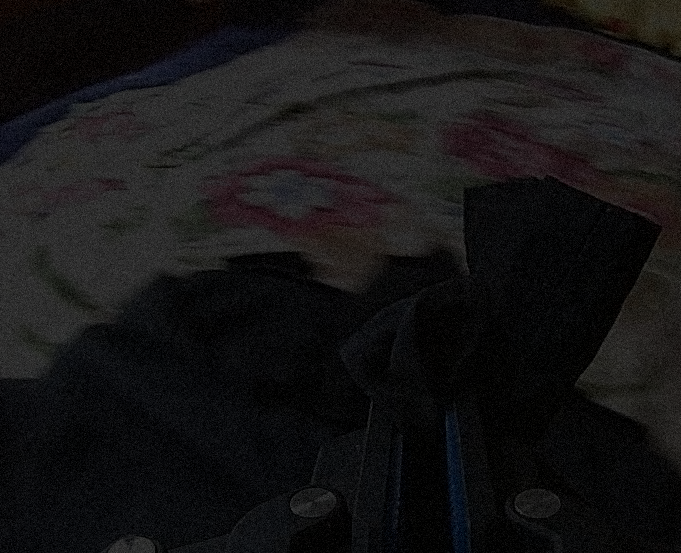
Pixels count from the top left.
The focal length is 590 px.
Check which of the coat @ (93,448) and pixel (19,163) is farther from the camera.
pixel (19,163)

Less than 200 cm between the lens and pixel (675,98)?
yes

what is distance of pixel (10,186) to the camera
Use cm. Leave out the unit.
62.6

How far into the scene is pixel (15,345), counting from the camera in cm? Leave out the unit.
43.2

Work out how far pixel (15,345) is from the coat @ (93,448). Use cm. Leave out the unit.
14.7

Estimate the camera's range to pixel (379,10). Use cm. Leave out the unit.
133.8

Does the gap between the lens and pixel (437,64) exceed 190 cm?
no

